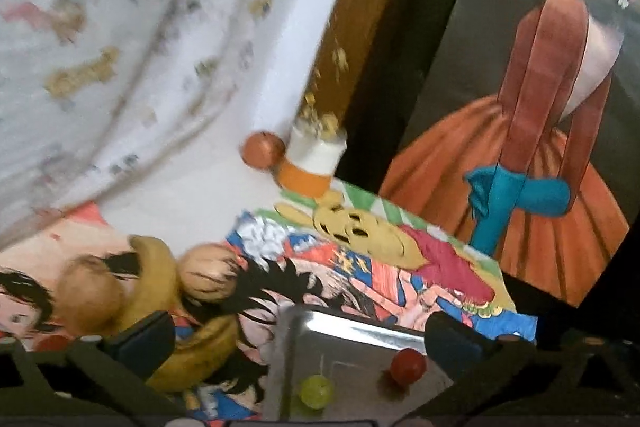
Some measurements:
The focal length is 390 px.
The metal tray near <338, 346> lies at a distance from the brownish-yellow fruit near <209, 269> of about 12.9 cm.
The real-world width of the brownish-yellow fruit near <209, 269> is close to 4.8 cm.
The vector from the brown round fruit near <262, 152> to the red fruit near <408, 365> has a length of 40.5 cm.
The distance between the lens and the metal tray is 32.7 cm.
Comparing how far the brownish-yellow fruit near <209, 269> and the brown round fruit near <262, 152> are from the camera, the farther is the brown round fruit.
